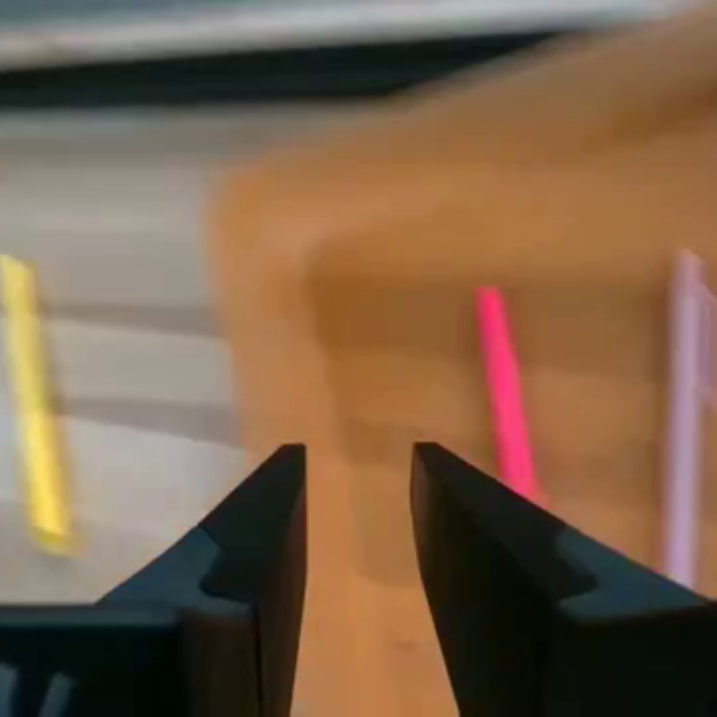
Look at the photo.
If this shot were printed on clear film and looked at from the back, would the yellow pen seen at (28, 399) appear on the right or left of the pink pen seen at (504, 389)? -> right
To back away from the yellow pen seen at (28, 399), should the gripper move toward the left or right side of the image? -> right
To grab the pink pen seen at (504, 389), should the gripper move toward the left or right side of the image? -> right
